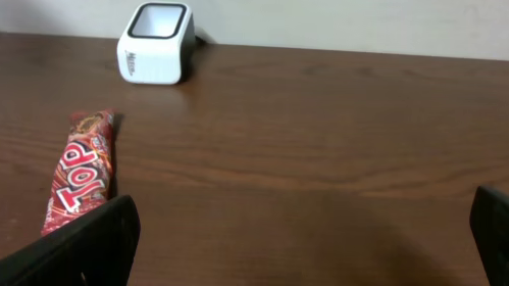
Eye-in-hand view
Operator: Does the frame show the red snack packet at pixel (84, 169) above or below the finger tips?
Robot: Above.
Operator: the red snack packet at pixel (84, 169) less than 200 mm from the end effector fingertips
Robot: No.
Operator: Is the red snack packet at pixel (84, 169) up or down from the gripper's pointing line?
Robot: Down.
